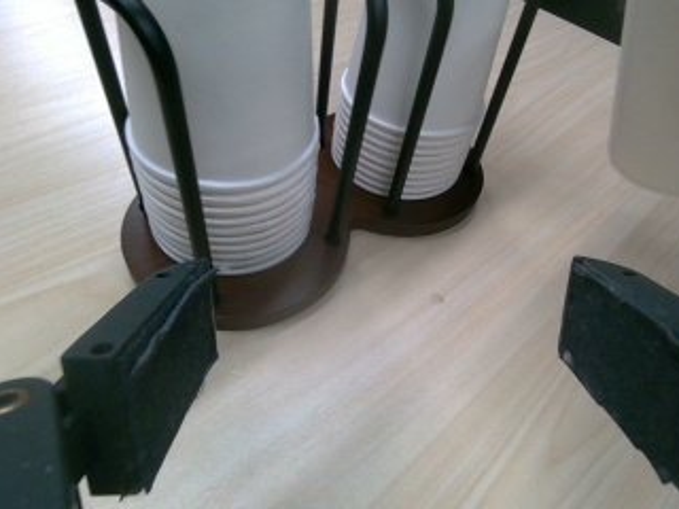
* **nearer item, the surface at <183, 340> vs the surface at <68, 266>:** surface at <183, 340>
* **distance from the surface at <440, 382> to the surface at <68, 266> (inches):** 6.9
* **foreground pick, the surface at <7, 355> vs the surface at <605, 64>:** surface at <7, 355>
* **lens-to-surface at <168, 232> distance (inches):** 7.5
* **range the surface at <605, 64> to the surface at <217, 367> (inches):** 17.2
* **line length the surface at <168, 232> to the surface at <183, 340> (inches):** 4.5
